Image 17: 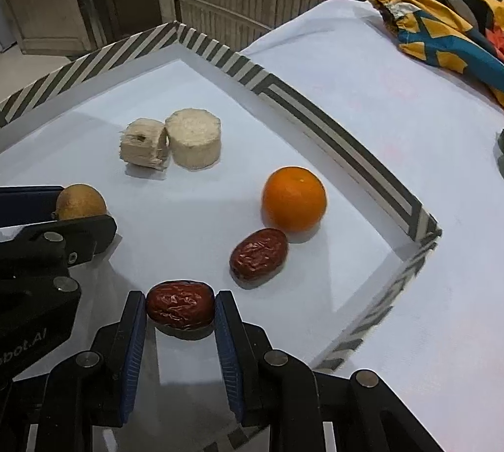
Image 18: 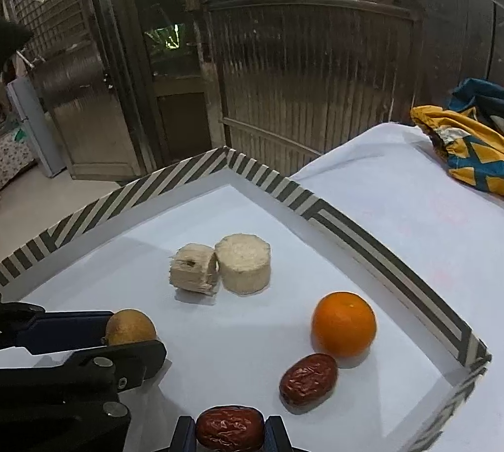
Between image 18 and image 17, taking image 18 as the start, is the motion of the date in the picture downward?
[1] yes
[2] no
[2]
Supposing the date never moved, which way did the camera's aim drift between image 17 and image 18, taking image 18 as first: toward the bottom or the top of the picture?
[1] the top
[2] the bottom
[2]
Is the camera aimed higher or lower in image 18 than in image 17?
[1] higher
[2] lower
[1]
